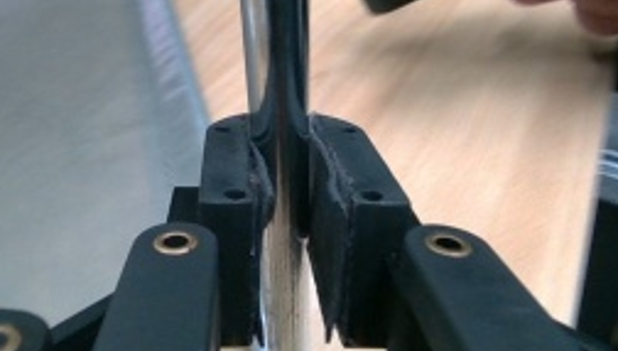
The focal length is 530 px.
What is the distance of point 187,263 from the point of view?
0.067m

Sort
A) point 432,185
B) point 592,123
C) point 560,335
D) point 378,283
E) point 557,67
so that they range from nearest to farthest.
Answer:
point 560,335
point 378,283
point 432,185
point 592,123
point 557,67

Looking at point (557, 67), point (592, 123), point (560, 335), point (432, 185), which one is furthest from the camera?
point (557, 67)

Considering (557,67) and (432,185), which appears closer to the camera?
(432,185)

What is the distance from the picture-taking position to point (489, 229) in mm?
218

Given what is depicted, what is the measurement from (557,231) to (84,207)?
187 millimetres

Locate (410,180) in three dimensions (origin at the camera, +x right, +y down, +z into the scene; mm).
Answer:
(42, 2, 236)

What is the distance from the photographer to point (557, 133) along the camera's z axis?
26.3 cm

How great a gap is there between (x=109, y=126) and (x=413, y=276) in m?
0.221

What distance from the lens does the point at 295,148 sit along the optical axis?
9.2 cm

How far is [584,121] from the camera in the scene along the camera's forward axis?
0.271 m

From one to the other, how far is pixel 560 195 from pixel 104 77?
0.234 meters

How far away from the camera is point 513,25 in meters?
0.341

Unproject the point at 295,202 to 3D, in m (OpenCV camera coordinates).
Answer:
(-0.003, 0.005, 0.097)

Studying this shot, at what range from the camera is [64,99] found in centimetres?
27.5

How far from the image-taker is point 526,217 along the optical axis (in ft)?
0.732

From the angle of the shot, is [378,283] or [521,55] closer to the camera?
[378,283]

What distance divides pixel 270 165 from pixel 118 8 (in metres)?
0.318

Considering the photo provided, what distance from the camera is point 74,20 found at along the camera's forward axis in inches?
13.63

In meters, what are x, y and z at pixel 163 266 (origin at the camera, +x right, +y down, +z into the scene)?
(-0.018, 0.011, 0.066)

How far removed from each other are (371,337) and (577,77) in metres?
0.262

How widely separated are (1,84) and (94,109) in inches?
2.78

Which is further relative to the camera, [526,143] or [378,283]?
[526,143]
